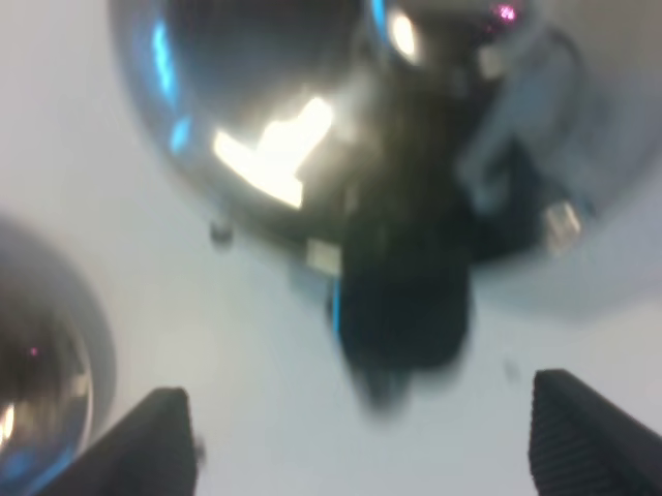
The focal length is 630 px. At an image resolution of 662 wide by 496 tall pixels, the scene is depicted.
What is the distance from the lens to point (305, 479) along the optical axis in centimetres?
20.3

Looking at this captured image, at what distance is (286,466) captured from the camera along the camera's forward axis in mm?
201

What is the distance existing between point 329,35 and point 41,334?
12.2 cm

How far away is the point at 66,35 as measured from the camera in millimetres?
174

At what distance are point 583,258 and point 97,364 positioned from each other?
0.151 meters

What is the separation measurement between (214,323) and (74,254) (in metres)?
0.045

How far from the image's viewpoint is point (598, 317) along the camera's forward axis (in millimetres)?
195

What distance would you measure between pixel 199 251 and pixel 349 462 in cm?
8.2

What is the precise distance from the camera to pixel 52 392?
0.195 m

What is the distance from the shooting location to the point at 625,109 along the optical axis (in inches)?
7.31

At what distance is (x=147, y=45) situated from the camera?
17.9 centimetres

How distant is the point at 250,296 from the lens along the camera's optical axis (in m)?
0.190

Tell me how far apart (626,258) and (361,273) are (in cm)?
8.0

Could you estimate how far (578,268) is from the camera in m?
0.193

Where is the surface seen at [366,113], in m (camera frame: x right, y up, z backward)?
(0.010, 0.040, -0.184)

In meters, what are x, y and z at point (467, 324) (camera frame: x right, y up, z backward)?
(0.041, -0.023, -0.195)

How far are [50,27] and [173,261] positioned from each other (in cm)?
7.2

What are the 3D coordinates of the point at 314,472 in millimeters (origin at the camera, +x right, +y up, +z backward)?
(-6, -71, -202)
